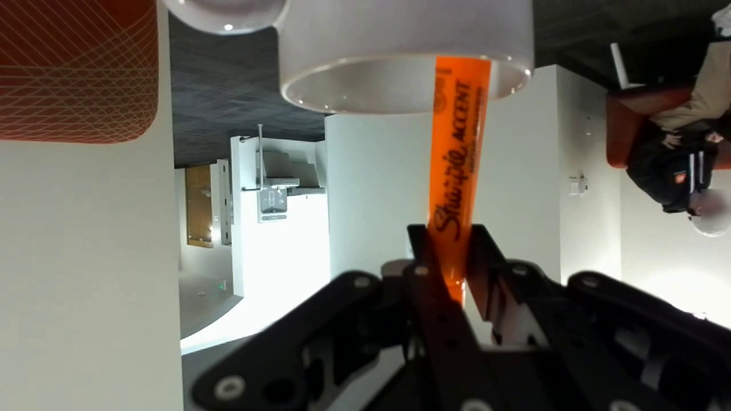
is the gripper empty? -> no, it's holding a marker
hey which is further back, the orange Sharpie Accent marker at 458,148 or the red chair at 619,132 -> red chair
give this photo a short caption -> gripper holding a marker by a white cup
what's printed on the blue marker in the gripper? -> the marker is actually orange, and it says sharpie accent.
